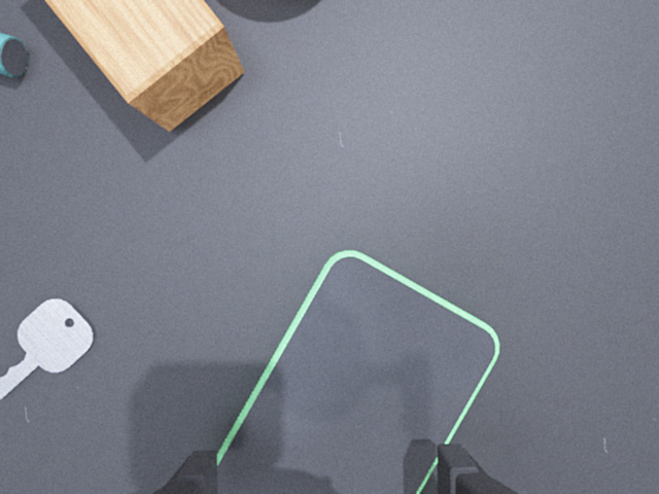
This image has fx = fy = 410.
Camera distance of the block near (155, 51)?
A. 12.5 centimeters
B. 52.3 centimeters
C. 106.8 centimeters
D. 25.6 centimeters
A
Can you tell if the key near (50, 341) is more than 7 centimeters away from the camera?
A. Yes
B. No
A
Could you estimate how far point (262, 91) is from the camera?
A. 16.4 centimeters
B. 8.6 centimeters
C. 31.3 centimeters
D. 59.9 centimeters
A
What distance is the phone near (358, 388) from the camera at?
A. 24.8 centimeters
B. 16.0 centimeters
B
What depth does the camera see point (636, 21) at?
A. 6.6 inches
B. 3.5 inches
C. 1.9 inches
A
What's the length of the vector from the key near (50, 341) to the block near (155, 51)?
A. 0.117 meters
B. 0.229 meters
A
